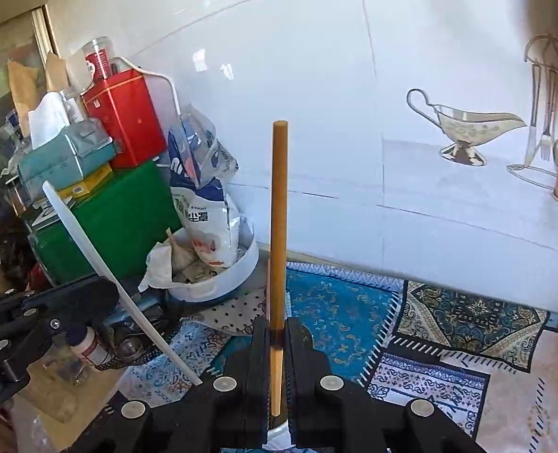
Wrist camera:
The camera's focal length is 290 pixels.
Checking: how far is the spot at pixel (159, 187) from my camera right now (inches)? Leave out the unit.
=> 21.2
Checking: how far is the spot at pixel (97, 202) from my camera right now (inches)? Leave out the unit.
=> 17.5
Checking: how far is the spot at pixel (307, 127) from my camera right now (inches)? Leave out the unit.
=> 14.5
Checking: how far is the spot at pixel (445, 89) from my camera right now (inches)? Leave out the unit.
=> 9.5
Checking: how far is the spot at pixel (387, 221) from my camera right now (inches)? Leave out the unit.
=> 15.0
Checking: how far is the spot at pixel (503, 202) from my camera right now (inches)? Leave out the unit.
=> 10.4
